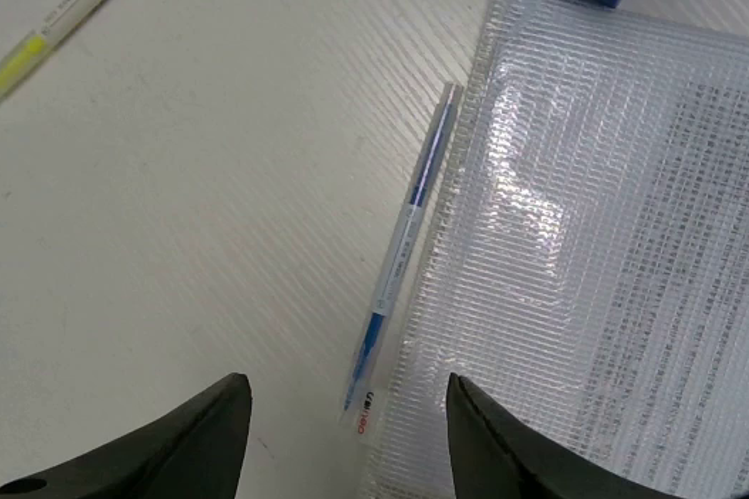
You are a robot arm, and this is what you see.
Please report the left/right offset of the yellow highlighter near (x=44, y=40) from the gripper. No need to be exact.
Left 15 centimeters.
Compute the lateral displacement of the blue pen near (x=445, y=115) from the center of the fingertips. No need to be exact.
Right 4 centimeters.
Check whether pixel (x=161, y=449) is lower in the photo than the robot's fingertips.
Yes.
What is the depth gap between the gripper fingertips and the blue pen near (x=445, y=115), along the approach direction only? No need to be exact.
14 centimeters.
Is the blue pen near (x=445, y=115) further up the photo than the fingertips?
Yes.
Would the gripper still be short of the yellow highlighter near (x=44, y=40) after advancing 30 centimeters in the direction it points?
No.
